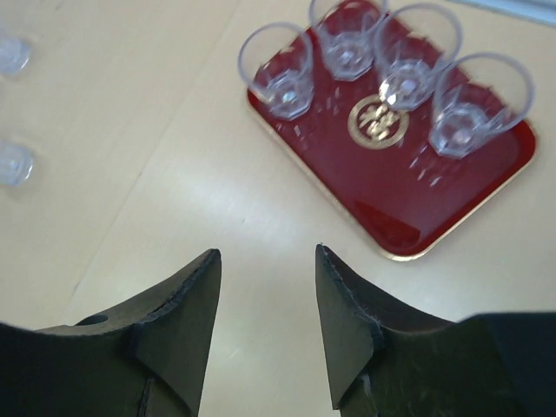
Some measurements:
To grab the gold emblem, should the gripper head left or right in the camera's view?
Right.
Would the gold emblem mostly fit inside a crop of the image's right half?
Yes.
